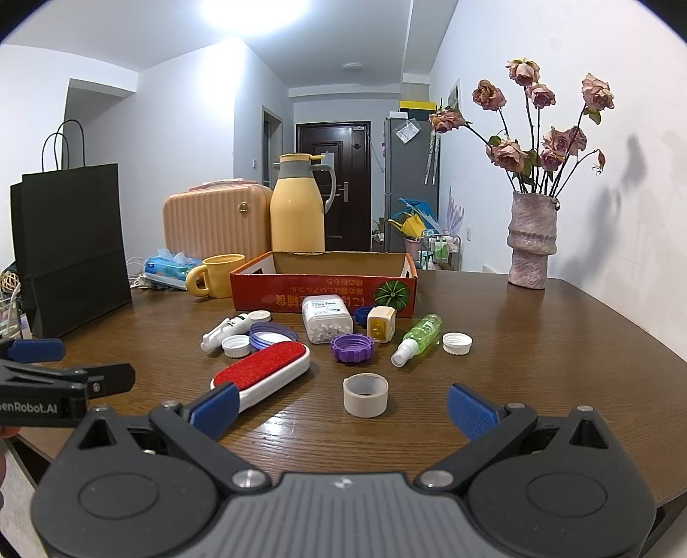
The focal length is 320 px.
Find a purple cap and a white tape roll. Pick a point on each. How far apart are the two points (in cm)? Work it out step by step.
Purple cap: at (354, 347), depth ≈ 40.4 cm
White tape roll: at (359, 400), depth ≈ 28.7 cm
Offset in the image plane ≈ 3.5 cm
Depth offset = 40.4 - 28.7 = 11.7 cm
Straight-line distance = √(offset in the image plane² + depth offset²) = √(3.5² + 11.7²) = 12.2 cm
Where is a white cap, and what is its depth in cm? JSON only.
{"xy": [408, 347], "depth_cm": 38.2}
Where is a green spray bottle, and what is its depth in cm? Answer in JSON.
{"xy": [425, 330], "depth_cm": 41.5}
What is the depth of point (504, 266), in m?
1.39
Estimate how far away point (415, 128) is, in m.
2.80
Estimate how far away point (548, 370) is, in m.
0.35
